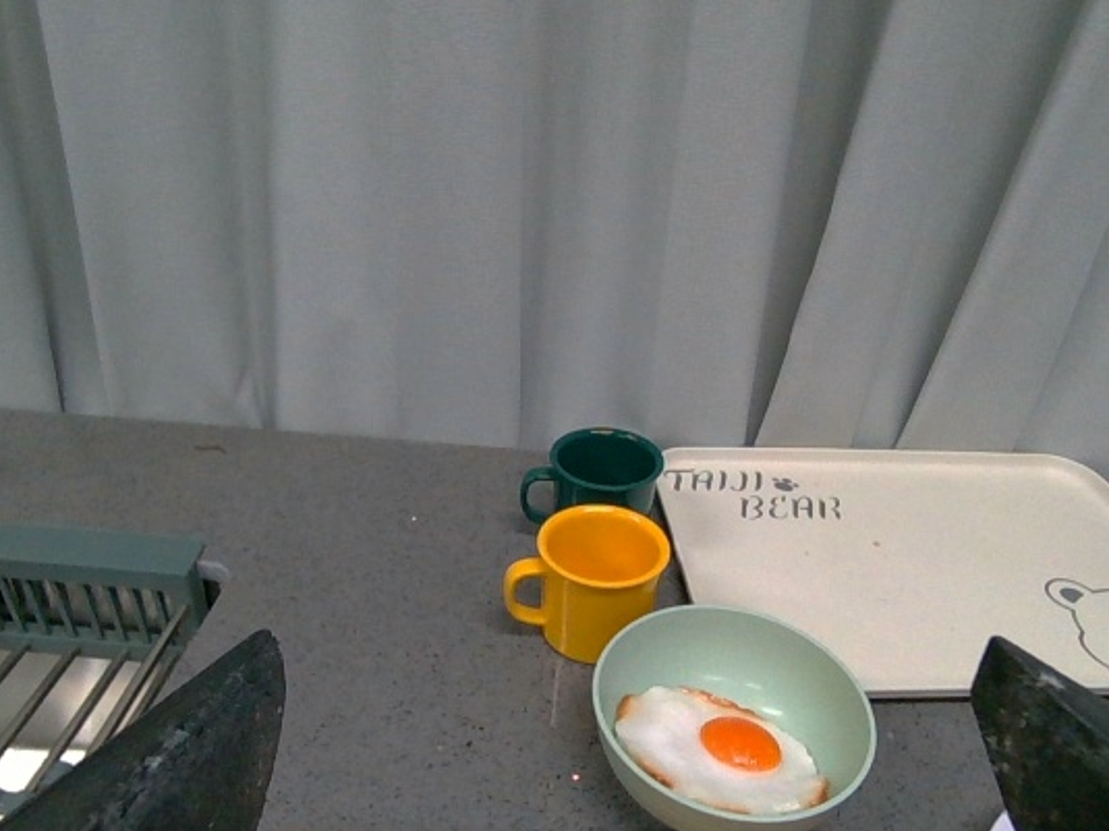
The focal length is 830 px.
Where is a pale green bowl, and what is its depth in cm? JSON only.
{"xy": [747, 657], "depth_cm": 44.3}
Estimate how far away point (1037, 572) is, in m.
0.587
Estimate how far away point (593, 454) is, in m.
0.577
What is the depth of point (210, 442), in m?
0.694
